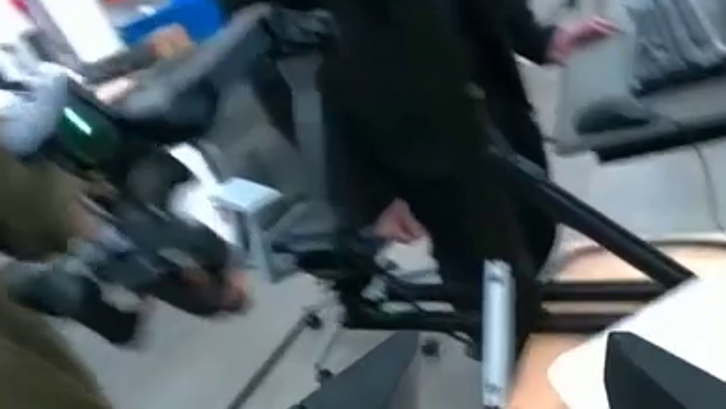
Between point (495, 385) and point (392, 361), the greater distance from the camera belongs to point (495, 385).
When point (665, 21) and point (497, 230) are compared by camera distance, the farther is point (665, 21).
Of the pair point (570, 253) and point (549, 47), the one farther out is point (549, 47).
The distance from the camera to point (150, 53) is 3478 millimeters.
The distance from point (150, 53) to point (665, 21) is 2937 millimeters.
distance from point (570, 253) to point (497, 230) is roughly 157 millimeters
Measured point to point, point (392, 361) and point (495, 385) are 577 millimeters apart.
